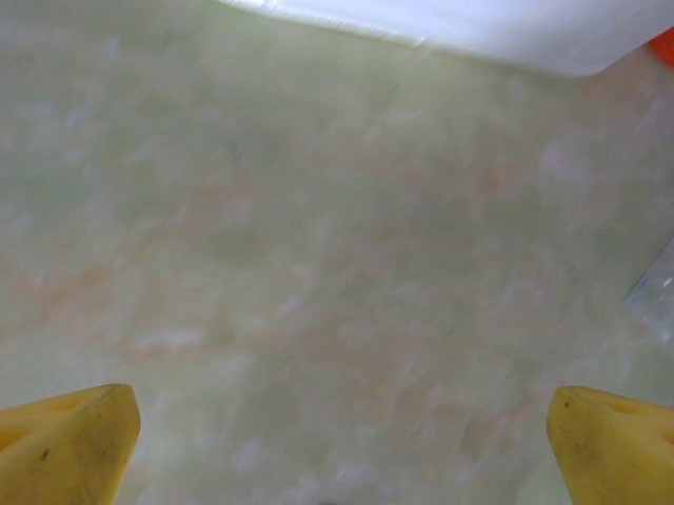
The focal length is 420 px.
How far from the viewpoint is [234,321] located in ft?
0.607

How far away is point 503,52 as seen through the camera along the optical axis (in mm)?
211

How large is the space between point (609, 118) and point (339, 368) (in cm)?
21.2

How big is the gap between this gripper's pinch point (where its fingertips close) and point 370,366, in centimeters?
10.6

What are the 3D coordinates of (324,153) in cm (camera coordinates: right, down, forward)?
(-0.6, -4.8, 20.0)

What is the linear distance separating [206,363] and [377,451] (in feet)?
0.296

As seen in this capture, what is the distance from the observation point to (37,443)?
2.57 inches

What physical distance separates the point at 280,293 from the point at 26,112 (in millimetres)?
131

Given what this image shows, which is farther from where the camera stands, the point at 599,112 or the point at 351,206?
the point at 599,112

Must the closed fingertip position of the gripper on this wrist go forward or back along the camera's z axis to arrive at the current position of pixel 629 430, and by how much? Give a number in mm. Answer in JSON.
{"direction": "back", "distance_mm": 26}

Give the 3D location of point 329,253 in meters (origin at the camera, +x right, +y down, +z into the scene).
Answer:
(-0.004, 0.000, 0.197)

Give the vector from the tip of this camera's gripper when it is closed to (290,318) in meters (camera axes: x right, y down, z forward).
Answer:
(-0.023, 0.001, 0.095)

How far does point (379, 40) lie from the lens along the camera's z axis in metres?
0.210

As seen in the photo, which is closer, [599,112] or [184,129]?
[184,129]

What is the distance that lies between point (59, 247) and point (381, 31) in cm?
17.8

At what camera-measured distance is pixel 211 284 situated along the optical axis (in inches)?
7.23

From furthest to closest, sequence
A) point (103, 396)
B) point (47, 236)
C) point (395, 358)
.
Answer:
1. point (395, 358)
2. point (47, 236)
3. point (103, 396)

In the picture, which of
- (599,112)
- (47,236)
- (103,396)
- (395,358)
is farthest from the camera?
(599,112)

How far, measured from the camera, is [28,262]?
16.8 cm

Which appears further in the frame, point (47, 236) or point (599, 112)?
point (599, 112)

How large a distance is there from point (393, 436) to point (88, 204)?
173 mm

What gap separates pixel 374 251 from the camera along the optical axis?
0.202 meters

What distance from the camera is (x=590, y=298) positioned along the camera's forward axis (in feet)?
0.749

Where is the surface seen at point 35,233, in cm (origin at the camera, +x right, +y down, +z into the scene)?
(-12.5, -0.8, 16.9)

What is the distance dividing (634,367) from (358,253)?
6.85 inches

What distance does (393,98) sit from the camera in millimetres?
210

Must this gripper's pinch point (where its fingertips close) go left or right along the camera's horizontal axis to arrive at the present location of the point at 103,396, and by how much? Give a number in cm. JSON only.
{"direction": "left", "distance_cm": 4.8}
